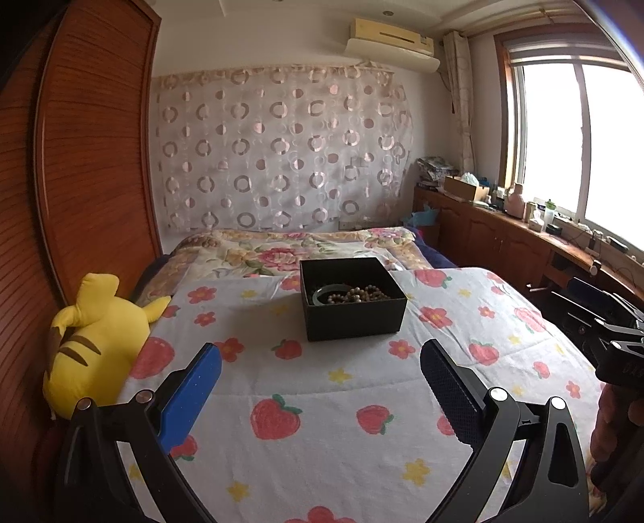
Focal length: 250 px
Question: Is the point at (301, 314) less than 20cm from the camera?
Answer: no

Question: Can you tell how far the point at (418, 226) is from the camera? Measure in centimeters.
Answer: Around 184.9cm.

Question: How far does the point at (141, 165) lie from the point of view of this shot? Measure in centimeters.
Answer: The camera is 87.1cm from the point at (141, 165).

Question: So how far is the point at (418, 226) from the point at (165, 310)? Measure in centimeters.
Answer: That's roughly 187.1cm.

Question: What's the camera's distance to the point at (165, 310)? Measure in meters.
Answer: Somewhere near 0.353m.

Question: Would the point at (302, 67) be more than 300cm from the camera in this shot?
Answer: no

